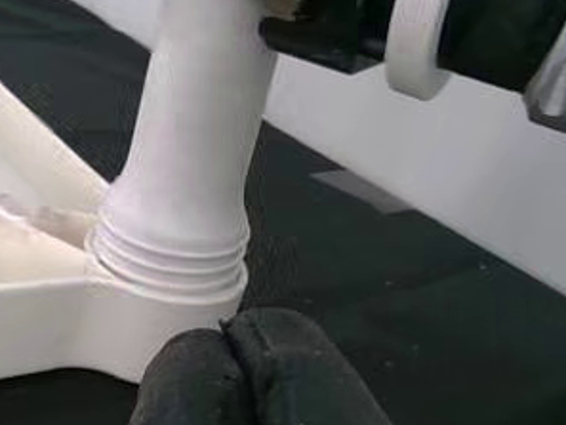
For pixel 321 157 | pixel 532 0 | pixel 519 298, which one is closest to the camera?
pixel 532 0

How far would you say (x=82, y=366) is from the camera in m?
0.27

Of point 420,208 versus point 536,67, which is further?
point 420,208

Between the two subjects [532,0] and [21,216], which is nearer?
[532,0]

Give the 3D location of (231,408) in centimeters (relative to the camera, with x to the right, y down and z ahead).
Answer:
(-0.5, 1.9, 7.3)

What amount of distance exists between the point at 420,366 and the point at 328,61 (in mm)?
180

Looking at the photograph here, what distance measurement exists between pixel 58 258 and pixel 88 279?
0.046 feet

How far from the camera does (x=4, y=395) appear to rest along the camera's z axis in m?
0.25

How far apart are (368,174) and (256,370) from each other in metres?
0.47

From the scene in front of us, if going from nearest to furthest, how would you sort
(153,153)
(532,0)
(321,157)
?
(532,0), (153,153), (321,157)

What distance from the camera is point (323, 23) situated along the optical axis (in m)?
0.20

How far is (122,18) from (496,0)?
0.60 metres

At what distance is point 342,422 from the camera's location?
0.230 feet

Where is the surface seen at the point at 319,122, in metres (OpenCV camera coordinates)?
(0.024, -0.062, 0.569)

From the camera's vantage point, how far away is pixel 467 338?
1.251ft

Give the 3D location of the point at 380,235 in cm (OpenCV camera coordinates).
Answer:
(5.5, 1.5, 46.3)

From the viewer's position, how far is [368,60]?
0.21 metres

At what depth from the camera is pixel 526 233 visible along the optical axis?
46.7cm

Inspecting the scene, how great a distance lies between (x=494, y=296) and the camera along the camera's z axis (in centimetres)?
42.9

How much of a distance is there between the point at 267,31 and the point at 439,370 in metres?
0.19

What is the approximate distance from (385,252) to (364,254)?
0.049 feet

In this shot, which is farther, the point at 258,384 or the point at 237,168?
the point at 237,168

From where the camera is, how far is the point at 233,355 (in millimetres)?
86
